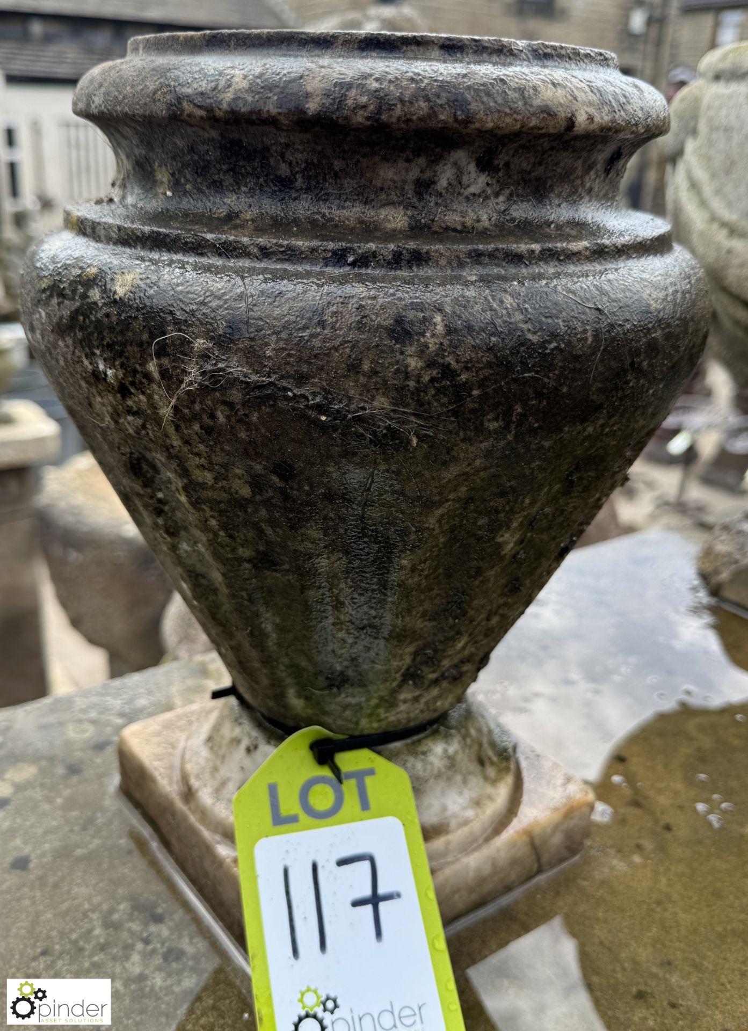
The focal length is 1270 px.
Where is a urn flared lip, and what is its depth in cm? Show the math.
Location: (370, 82)
Edges: (86, 78), (662, 99)
Size in the image = √((662 - 86)² + (99 - 78)²) = 576 px
Actual size ≈ 22.6 cm
Distance = focal length · actual size / size in the image = 1270 · 22.6 / 576 = 49.8 cm
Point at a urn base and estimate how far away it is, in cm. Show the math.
Location: (454, 848)
Edges: (124, 786), (585, 827)
Size in the image = √((585 - 124)² + (827 - 786)²) = 463 px
Actual size ≈ 24.6 cm
Distance = focal length · actual size / size in the image = 1270 · 24.6 / 463 = 67.5 cm
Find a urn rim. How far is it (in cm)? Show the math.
Location: (371, 45)
Edges: (132, 37), (614, 53)
Size in the image = √((614 - 132)² + (53 - 37)²) = 482 px
Actual size ≈ 19.3 cm
Distance = focal length · actual size / size in the image = 1270 · 19.3 / 482 = 50.9 cm
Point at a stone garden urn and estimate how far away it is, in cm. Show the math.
Location: (363, 390)
Edges: (363, 37), (443, 909)
Size in the image = √((443 - 363)² + (909 - 37)²) = 876 px
Actual size ≈ 35.2 cm
Distance = focal length · actual size / size in the image = 1270 · 35.2 / 876 = 51.0 cm
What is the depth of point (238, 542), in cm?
53.8
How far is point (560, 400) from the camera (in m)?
0.50
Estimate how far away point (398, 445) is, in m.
0.49
